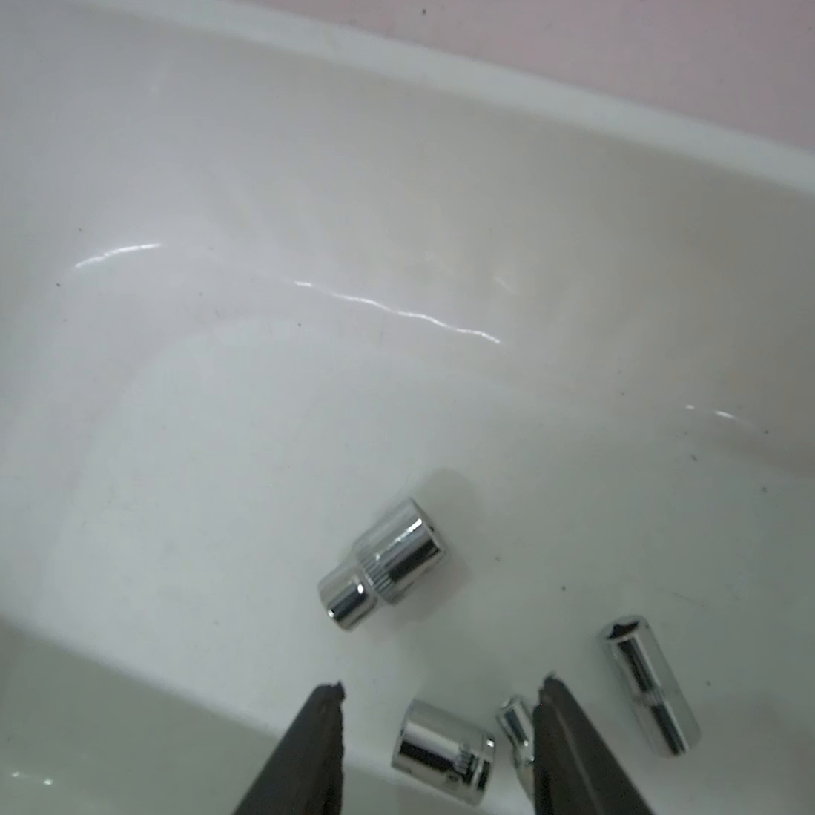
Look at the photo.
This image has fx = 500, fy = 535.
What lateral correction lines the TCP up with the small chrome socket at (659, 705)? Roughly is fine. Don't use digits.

five centimetres right

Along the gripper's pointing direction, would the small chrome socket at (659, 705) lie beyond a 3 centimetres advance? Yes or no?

no

